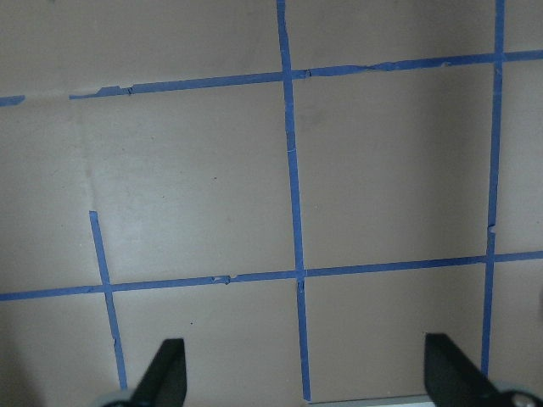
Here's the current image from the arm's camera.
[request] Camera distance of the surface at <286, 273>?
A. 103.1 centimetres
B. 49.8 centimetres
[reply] B. 49.8 centimetres
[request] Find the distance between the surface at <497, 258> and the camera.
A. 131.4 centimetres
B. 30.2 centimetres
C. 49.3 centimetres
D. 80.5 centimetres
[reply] C. 49.3 centimetres
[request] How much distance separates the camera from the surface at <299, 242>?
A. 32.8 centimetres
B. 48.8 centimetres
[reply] B. 48.8 centimetres
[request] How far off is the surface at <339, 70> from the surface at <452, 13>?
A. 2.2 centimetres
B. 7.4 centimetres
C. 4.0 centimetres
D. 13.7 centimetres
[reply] D. 13.7 centimetres
